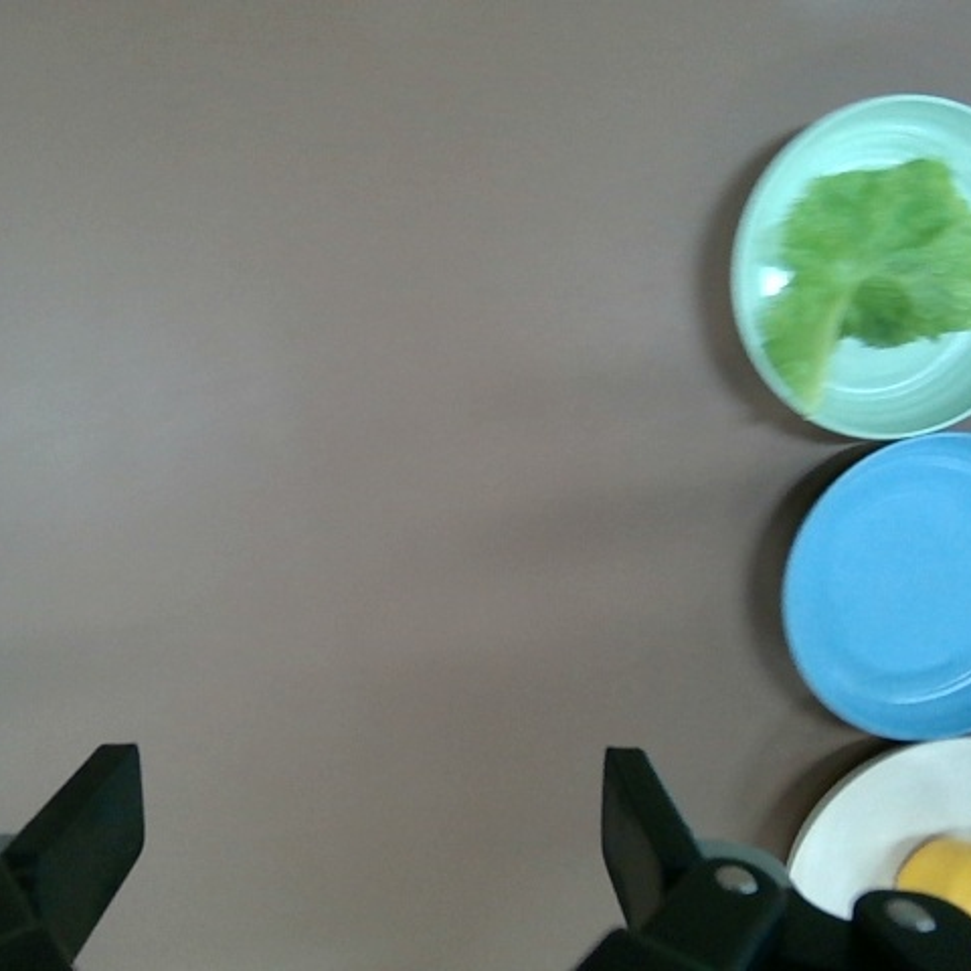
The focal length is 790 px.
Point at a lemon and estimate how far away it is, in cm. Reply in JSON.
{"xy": [969, 874], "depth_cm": 49.4}
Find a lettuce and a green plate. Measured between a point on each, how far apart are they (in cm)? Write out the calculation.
Lettuce: at (889, 257), depth ≈ 45.8 cm
Green plate: at (897, 393), depth ≈ 48.0 cm
Offset in the image plane ≈ 7.9 cm
Depth offset = 48.0 - 45.8 = 2.2 cm
Distance = √(offset in the image plane² + depth offset²) = √(7.9² + 2.2²) = 8.2 cm
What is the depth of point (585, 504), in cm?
49.6
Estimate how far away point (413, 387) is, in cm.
48.0
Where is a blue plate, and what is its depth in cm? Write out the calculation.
Pixel: (925, 561)
Edges: (922, 437), (922, 739)
Size in the image = 739 - 437 = 302 px
Physical size ≈ 19.6 cm
Distance from the camera = focal length × physical size / size in the image = 790 × 19.6 / 302 = 51.3 cm
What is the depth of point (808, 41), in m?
0.46
